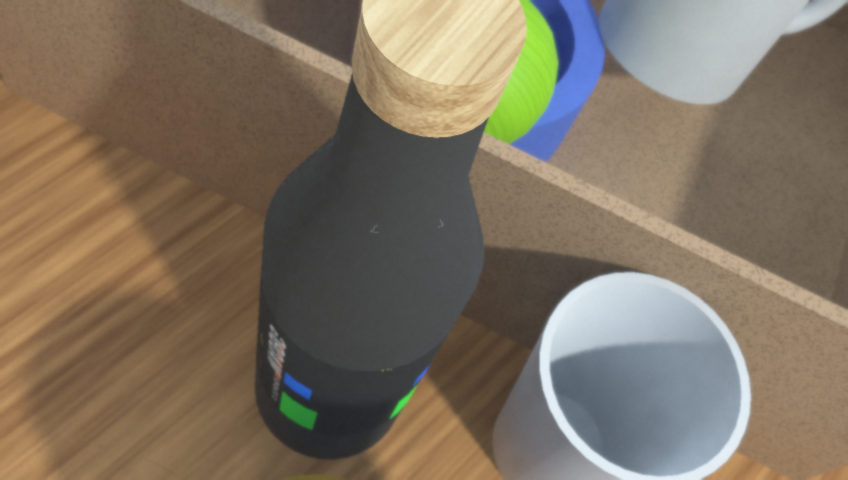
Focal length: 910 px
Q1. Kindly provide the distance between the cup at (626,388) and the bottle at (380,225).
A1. about 181 millimeters

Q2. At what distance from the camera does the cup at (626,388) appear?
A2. about 351 millimeters

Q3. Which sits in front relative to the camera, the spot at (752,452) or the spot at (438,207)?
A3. the spot at (438,207)

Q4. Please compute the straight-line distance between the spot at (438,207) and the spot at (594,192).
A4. about 100 millimeters

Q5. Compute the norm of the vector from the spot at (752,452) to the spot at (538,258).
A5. about 138 millimeters

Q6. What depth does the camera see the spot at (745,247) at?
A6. about 430 millimeters

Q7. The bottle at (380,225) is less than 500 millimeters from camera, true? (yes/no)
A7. yes

